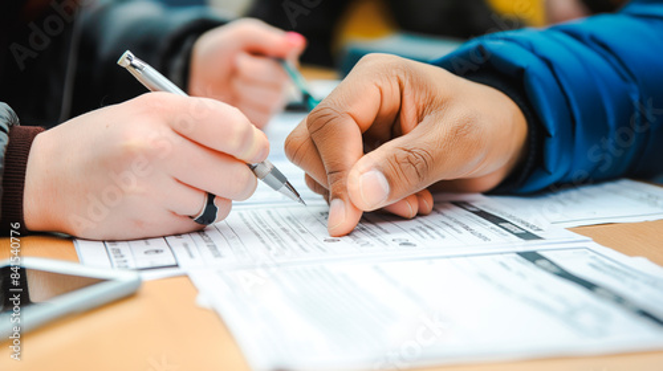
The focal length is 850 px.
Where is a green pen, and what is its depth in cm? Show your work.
Pixel: (300, 84)
Endpoints: (284, 60), (314, 106)
Span in pixels = sqrt((314 - 284)^2 + (106 - 60)^2) = 55 px
Actual span ≈ 4.0 cm
Depth = focal length * actual span / span in pixels = 850 * 4.0 / 55 = 61.8 cm
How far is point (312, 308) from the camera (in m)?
0.302
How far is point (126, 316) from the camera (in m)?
0.303
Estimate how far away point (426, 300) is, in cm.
30.9
